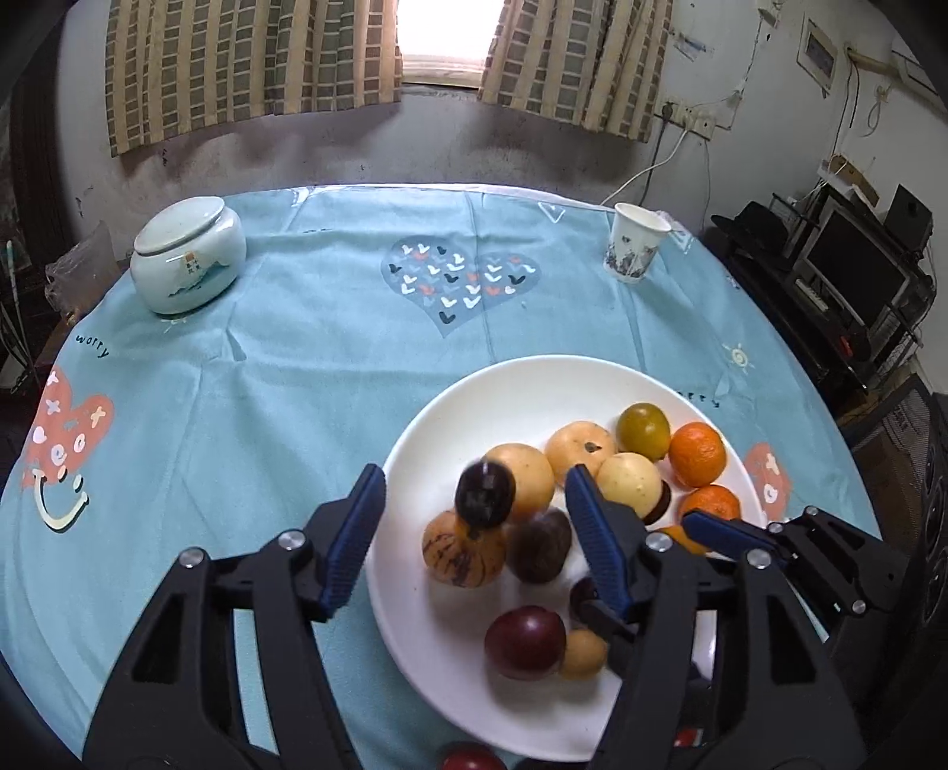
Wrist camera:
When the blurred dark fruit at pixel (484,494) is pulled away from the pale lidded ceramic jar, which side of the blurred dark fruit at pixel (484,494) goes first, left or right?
Right.
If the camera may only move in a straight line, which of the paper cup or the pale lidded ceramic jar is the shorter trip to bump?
The pale lidded ceramic jar.
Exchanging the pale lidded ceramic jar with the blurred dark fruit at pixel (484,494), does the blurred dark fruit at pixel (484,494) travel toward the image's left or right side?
Left.
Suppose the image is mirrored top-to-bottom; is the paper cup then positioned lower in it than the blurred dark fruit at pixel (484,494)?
Yes.
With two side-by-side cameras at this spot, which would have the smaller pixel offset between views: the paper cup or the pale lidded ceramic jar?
The paper cup.
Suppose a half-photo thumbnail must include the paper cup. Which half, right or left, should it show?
Right.
